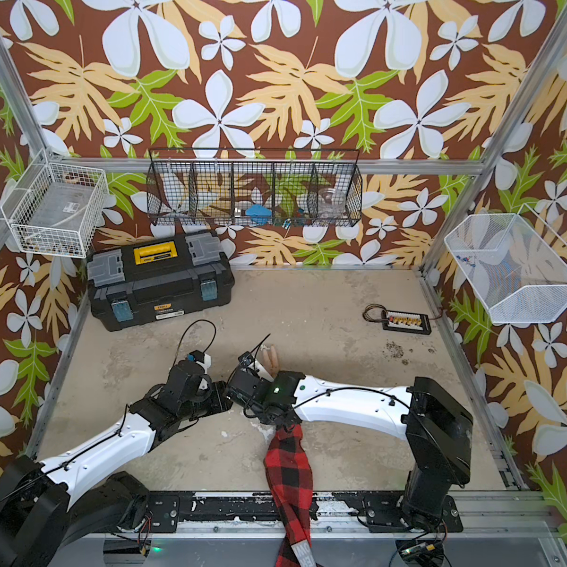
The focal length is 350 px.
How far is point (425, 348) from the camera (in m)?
1.027
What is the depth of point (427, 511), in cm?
62.2
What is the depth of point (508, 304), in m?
0.693
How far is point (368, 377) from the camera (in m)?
0.971
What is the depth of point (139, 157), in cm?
94.4
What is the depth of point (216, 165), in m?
0.933
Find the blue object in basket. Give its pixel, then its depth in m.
(260, 215), 0.954 m
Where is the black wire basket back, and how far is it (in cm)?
(219, 185), 100.3 cm
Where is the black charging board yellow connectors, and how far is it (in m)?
(398, 321), 1.065 m
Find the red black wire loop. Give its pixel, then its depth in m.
(384, 318), 1.083 m
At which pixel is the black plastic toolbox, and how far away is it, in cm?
(159, 279), 97.0 cm
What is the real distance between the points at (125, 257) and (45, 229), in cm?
26.4
